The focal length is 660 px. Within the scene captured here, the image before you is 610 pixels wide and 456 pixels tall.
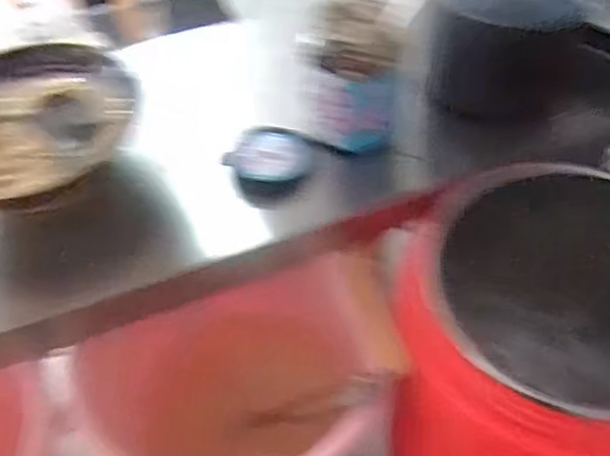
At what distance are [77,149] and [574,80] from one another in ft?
1.401

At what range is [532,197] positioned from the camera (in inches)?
22.85

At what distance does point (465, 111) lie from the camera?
630mm

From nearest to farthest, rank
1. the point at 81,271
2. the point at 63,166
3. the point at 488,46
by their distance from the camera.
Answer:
the point at 63,166 → the point at 81,271 → the point at 488,46

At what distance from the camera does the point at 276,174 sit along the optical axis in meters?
0.524

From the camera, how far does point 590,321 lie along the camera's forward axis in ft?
1.848

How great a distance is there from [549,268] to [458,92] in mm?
187

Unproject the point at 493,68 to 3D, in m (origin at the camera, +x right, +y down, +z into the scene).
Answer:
(0.177, -0.149, 0.607)

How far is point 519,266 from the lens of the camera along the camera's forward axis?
1.949 ft

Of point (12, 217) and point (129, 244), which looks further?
point (129, 244)

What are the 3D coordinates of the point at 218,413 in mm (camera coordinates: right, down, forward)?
(-81, 173, 619)

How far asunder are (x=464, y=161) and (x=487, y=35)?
0.400ft

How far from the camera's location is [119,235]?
55.3 centimetres

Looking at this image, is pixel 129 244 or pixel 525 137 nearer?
pixel 129 244

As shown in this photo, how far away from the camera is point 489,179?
485 millimetres

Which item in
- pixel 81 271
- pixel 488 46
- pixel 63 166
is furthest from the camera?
pixel 488 46

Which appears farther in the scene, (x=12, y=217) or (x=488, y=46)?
(x=488, y=46)

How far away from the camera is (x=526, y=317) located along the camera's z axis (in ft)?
1.951

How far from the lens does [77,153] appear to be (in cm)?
47.9

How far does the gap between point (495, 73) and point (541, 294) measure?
20.9cm

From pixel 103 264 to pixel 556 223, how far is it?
391mm

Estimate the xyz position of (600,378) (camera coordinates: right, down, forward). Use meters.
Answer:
(0.251, 0.128, 0.558)

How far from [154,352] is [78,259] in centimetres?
12.2
